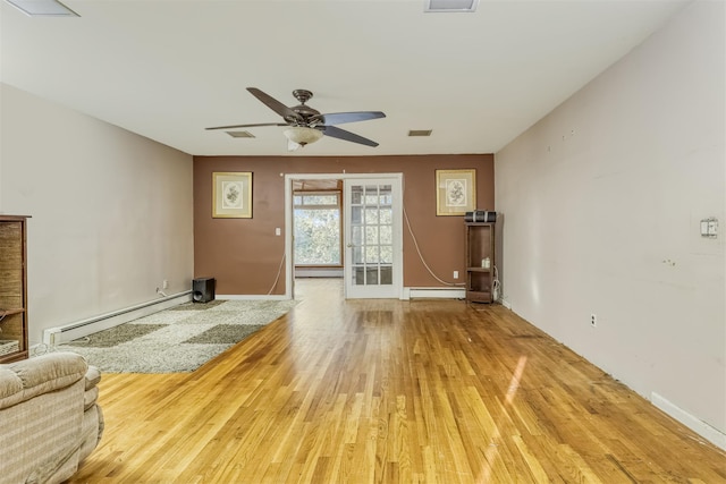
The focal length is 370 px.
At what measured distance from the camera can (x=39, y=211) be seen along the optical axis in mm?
3461

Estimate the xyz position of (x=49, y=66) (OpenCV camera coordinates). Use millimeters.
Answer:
(-2418, -1355, 2836)

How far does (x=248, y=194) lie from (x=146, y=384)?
3.99 meters

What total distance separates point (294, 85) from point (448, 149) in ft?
10.2

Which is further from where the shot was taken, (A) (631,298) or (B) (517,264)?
(B) (517,264)

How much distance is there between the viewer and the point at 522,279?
186 inches

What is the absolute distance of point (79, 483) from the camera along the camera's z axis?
5.14ft

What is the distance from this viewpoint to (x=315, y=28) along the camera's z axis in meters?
2.32

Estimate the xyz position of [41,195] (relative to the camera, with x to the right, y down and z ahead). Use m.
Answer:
(-3.05, -0.44, 3.49)

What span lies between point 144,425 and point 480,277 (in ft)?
16.4

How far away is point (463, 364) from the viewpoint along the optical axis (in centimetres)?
301

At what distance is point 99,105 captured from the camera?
12.2 feet

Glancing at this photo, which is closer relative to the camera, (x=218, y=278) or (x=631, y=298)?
(x=631, y=298)

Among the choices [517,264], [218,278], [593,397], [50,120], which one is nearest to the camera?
[593,397]

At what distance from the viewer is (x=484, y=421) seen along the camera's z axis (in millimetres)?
2078

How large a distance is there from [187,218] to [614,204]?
5794 mm

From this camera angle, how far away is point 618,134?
2.69 metres

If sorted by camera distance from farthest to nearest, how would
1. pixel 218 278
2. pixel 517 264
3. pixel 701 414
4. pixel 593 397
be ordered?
1. pixel 218 278
2. pixel 517 264
3. pixel 593 397
4. pixel 701 414

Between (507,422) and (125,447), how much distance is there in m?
2.02

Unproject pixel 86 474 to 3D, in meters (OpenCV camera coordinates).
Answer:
(-1.23, 1.03, 1.63)

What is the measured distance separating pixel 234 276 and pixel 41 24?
4389 millimetres

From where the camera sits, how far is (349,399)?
2.38m

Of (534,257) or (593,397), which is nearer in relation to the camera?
(593,397)
